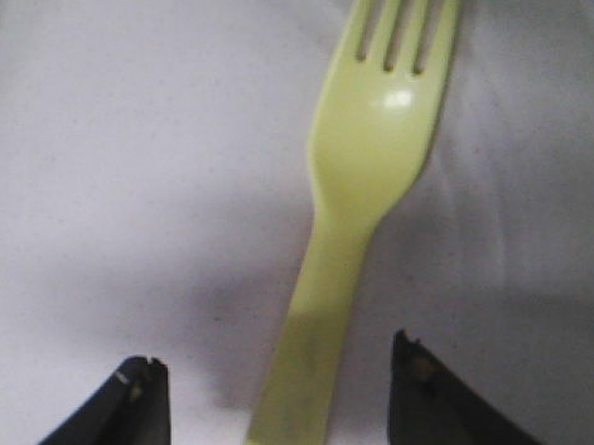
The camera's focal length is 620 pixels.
(1) Estimate the distance between the camera and the surface at (x=133, y=71). No need to be exact. Use a full sentence.
Solution: The surface at (x=133, y=71) lies at roughly 14 cm from the camera.
(2) Judging from the image, how far is the surface at (x=573, y=226) from the surface at (x=319, y=298)? No need to be exact. Use a full sentence.
Solution: The distance separating the surface at (x=573, y=226) and the surface at (x=319, y=298) is roughly 5 cm.
(3) Check whether the distance from the camera to the surface at (x=410, y=169) is below 30 cm.
Solution: Yes
(4) What depth does the camera see the surface at (x=573, y=226) at? No need to be exact. Use a full sentence.
Solution: From the viewpoint of this photo, the surface at (x=573, y=226) is 13 cm away.
